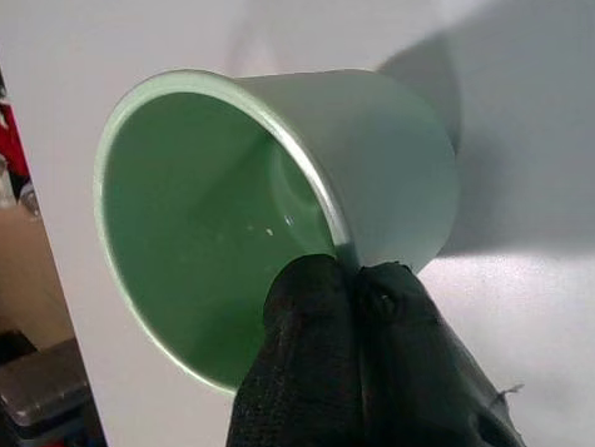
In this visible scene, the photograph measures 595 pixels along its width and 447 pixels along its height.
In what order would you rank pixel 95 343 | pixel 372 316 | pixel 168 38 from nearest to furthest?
pixel 372 316 < pixel 168 38 < pixel 95 343

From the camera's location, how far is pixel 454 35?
17.1 cm

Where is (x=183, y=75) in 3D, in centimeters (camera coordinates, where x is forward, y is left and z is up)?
(10.8, 2.4, 3.1)

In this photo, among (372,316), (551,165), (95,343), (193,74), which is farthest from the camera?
(95,343)

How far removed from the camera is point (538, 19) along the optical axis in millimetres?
152

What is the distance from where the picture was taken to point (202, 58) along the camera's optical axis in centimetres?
26.5

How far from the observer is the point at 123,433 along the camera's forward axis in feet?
1.612

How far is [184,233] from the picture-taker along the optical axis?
162mm

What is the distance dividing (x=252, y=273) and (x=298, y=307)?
102 mm

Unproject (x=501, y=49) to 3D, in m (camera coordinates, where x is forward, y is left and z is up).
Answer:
(0.162, -0.065, 0.056)

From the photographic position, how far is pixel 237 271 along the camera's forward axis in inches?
6.80

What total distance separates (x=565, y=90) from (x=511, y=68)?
0.018 meters

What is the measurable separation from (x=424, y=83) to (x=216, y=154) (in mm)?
80

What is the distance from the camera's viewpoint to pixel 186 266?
0.161m

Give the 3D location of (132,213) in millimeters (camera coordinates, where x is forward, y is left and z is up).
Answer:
(147, 48, 3)

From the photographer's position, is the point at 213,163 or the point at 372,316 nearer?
the point at 372,316

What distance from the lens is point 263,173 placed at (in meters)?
0.185

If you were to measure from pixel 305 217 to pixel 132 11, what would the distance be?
0.625 ft

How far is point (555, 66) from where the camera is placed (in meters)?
0.152

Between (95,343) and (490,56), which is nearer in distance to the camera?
(490,56)

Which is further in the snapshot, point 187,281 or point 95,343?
point 95,343

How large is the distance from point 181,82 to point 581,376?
159mm
